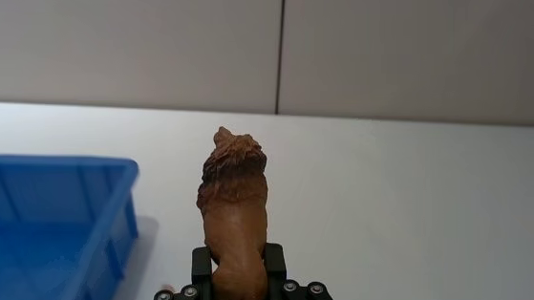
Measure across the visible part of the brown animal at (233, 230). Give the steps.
Physical span ≈ 2.8 cm
Endpoints: (203, 230), (266, 231)
Apparent span = √((266 − 203)² + (231 − 230)²) = 63 px
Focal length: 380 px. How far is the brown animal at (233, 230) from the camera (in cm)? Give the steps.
Depth = focal length × physical span ÷ apparent span = 380 × 2.8 ÷ 63 = 16.9 cm
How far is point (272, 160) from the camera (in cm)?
44.9
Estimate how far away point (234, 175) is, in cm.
17.0
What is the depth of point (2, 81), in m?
0.585
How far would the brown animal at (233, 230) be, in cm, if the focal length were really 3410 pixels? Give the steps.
Depth = focal length × physical span ÷ apparent span = 3410 × 2.8 ÷ 63 = 151.6 cm
